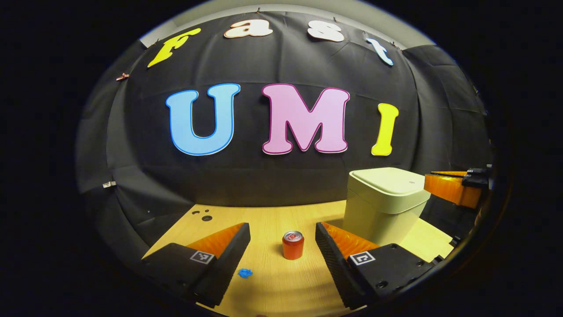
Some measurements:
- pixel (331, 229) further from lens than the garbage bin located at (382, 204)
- Nope.
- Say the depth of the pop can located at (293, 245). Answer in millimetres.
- 313 millimetres.
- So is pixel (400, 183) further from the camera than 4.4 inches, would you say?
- Yep.
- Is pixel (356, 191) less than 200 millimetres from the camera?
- Nope.
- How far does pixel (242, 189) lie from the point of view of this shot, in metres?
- 0.609 metres.
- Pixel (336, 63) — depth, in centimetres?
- 44.4 centimetres.
